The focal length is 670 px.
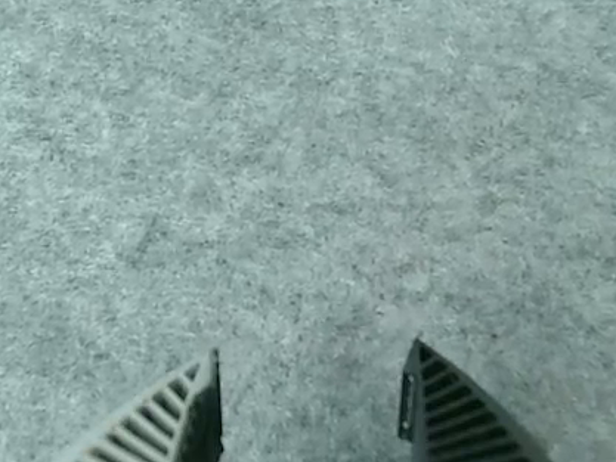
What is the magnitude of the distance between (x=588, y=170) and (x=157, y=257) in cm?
13.3

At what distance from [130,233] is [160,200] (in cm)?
1.3

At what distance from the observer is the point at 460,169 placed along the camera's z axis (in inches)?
8.16

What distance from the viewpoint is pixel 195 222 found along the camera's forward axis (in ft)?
0.632

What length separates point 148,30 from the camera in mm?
215

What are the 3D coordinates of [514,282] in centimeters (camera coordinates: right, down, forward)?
(6.0, 1.5, 19.7)

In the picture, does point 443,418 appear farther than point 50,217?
No

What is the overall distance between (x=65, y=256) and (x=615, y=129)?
0.172m

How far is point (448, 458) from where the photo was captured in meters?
0.100

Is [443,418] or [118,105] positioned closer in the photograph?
[443,418]

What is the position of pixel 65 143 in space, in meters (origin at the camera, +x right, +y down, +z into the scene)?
(-0.072, -0.026, 0.197)

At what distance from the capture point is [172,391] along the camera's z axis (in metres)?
0.111

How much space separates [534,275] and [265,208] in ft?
0.264

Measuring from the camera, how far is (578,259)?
7.93 inches

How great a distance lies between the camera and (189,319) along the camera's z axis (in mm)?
183

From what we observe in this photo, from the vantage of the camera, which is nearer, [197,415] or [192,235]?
[197,415]

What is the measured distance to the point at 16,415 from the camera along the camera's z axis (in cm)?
17.0

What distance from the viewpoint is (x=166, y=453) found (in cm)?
9.7

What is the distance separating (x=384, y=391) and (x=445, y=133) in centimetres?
8.2

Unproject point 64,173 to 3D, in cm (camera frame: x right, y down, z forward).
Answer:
(-7.1, -1.7, 19.4)

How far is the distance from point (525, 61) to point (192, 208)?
119 millimetres
